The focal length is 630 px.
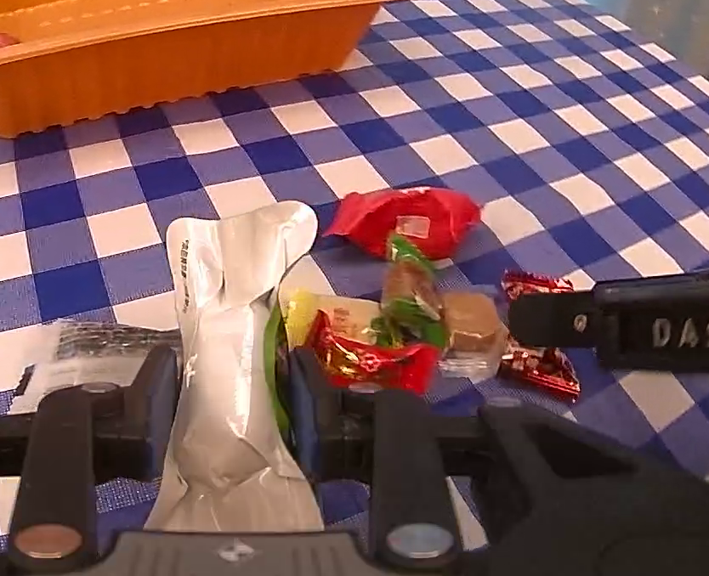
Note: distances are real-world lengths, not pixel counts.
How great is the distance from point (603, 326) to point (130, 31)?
23.1 centimetres

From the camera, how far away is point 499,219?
0.977ft

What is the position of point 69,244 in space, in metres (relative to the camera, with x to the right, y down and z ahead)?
(-0.120, -0.017, 0.249)

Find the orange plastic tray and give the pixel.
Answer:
[167, 8]

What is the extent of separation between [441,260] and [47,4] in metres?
0.34

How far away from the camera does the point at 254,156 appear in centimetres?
30.5

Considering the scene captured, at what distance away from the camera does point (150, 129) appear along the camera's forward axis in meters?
0.31

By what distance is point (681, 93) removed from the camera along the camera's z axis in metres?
0.42

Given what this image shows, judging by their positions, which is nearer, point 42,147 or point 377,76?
point 42,147

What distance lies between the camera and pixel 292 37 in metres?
0.33

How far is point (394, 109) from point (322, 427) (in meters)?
0.28

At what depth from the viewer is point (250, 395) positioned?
13.6 cm

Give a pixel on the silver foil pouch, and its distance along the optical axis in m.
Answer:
(235,348), 0.144 m

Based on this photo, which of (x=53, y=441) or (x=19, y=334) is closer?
(x=53, y=441)

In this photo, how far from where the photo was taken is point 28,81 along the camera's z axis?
260 mm

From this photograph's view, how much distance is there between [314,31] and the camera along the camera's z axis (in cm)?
32.9

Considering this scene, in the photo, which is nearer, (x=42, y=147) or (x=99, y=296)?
(x=99, y=296)

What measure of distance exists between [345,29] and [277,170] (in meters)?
0.10

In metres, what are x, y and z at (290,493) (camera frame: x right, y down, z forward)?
(-0.012, 0.044, 0.129)
